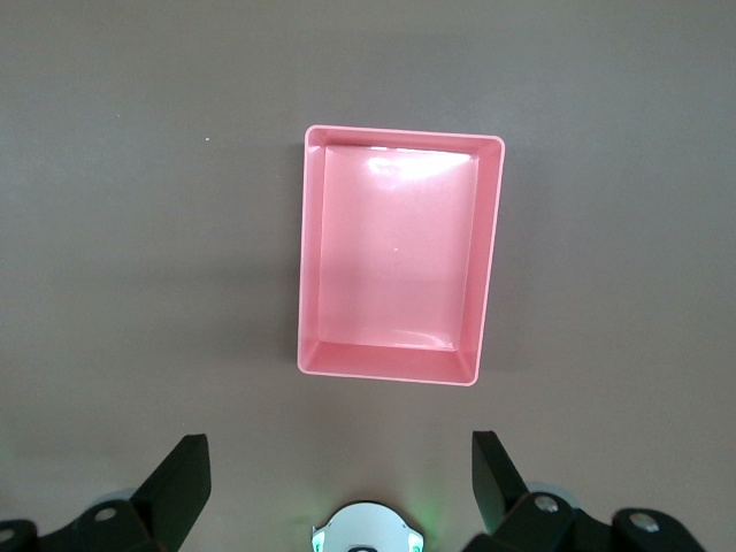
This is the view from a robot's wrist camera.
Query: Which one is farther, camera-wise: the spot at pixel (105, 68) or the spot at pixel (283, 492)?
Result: spot at pixel (283, 492)
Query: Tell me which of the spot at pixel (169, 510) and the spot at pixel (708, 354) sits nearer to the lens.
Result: spot at pixel (169, 510)
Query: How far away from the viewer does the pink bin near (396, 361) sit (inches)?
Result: 25.5
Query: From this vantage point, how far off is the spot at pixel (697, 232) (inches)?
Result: 24.9
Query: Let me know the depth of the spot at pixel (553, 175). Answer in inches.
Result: 24.7
